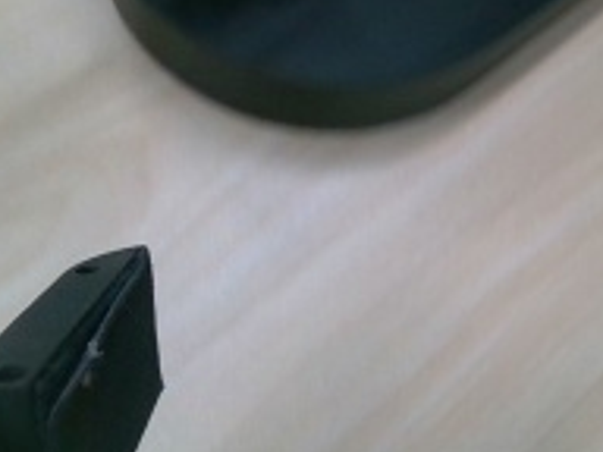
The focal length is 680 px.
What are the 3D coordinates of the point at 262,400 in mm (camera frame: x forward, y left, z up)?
(190, 11, -49)

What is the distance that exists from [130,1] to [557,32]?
147mm

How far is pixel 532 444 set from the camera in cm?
19.3

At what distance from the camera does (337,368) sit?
0.20 metres

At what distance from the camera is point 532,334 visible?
0.20 metres

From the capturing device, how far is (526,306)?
207 millimetres

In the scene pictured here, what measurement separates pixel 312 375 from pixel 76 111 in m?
0.11

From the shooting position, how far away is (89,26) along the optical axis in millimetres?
225

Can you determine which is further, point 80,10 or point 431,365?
point 80,10

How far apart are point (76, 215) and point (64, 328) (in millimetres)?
135

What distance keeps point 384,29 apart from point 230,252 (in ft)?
0.32

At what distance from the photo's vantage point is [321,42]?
232 millimetres

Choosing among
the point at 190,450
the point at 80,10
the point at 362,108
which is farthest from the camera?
the point at 80,10

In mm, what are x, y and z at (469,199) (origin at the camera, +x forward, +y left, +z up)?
(217, -54, 8)

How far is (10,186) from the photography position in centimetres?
20.4

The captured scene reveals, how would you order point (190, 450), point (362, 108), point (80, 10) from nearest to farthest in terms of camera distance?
point (190, 450), point (362, 108), point (80, 10)

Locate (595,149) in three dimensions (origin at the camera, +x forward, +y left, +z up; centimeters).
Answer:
(22.8, -10.0, 2.6)

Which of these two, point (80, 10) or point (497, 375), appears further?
point (80, 10)

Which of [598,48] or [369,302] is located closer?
[369,302]

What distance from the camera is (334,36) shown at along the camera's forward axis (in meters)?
0.23

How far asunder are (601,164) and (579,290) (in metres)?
0.05

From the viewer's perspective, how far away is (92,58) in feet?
0.72

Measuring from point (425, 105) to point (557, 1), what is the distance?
0.171 ft
